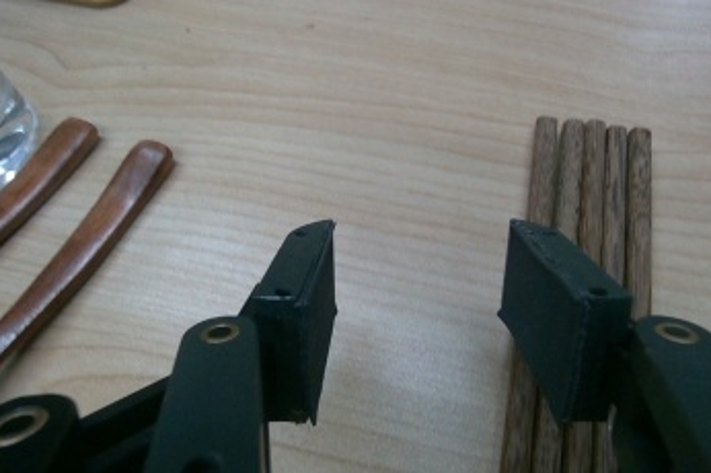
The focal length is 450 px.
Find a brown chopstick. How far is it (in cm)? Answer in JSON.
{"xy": [146, 167], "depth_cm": 15.5}
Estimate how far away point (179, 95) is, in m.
0.182
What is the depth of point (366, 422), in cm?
11.5
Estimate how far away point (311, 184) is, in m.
0.155
